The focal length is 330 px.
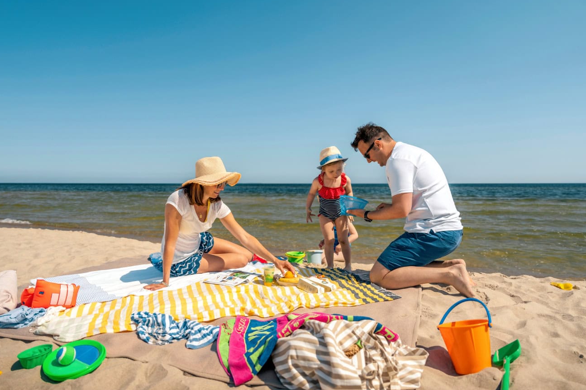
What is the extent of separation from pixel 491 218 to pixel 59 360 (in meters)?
13.7

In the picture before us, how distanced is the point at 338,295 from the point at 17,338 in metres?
3.07

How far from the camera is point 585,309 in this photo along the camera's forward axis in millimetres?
3492

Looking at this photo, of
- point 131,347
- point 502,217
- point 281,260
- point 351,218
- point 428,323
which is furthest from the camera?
point 502,217

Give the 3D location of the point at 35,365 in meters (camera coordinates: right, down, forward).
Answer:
(-1.92, 1.27, 2.41)

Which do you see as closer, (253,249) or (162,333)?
(162,333)

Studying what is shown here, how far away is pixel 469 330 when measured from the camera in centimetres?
229

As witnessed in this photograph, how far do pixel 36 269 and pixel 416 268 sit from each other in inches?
220

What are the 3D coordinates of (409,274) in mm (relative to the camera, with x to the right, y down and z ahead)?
(1377, 949, 3962)

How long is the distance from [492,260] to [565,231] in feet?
15.0

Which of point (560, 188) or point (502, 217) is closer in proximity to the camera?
point (502, 217)

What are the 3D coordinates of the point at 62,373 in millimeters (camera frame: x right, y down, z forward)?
(-1588, 1233, 2237)

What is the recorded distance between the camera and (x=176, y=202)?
3.85 metres

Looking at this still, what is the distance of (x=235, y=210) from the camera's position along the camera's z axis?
53.8ft

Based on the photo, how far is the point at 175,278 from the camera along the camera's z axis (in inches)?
171

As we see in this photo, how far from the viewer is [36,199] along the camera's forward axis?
70.2ft

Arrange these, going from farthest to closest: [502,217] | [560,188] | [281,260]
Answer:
[560,188] → [502,217] → [281,260]

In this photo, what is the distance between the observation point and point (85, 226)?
10.4m

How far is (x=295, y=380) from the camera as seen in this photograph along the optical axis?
2.14 m

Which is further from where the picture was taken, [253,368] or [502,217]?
[502,217]

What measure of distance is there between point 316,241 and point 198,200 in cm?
504

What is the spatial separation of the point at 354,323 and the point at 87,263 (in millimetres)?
4942

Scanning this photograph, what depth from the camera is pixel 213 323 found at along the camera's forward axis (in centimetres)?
318
